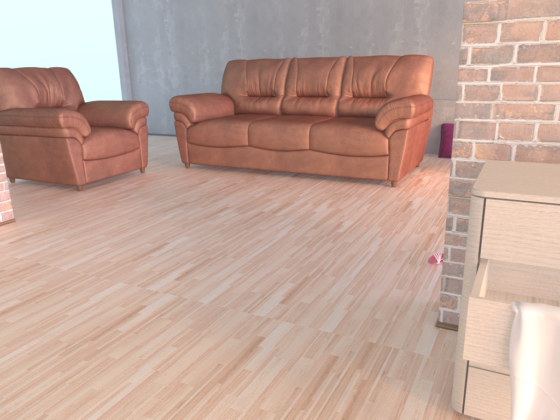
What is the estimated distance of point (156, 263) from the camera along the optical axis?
2308 millimetres

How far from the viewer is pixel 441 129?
478 cm

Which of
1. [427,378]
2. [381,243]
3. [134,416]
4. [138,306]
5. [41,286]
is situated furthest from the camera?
[381,243]

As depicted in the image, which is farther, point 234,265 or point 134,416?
point 234,265

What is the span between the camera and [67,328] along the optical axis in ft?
5.71

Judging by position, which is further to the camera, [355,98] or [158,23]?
[158,23]

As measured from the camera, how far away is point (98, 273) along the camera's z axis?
220 cm

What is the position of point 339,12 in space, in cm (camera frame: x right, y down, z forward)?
(63, -210, 518)

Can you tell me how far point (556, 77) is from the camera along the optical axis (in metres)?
1.35

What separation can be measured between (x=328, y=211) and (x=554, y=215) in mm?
2049

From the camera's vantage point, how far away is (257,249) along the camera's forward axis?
96.7 inches

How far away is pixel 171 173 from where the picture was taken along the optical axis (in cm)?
429

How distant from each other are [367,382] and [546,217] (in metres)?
0.69

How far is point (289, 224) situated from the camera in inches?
112

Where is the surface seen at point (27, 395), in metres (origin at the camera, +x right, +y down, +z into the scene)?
(-0.72, 0.53, 1.39)

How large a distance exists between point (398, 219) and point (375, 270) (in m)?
0.79

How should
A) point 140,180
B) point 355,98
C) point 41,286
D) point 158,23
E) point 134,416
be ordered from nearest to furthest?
1. point 134,416
2. point 41,286
3. point 140,180
4. point 355,98
5. point 158,23

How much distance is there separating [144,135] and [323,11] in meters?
2.46

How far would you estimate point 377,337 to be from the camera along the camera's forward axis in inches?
64.7

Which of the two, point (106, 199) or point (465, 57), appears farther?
point (106, 199)

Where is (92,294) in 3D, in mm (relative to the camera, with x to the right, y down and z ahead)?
(-773, 349, 2002)

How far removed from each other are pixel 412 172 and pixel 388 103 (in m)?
0.85

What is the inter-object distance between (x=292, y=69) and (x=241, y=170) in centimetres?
108
